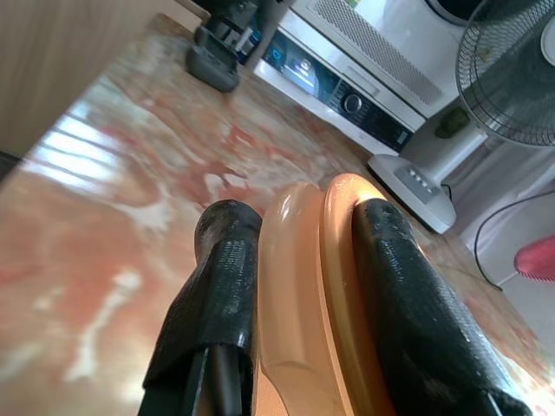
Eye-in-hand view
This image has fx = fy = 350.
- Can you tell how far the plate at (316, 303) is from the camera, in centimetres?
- roughly 6.9 cm
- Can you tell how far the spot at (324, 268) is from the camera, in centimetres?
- roughly 7.3 cm
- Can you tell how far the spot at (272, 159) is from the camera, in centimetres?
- roughly 48.4 cm
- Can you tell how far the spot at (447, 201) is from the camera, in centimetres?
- roughly 79.4 cm
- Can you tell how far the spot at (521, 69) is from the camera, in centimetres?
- roughly 66.3 cm
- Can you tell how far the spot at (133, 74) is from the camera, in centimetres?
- roughly 42.0 cm
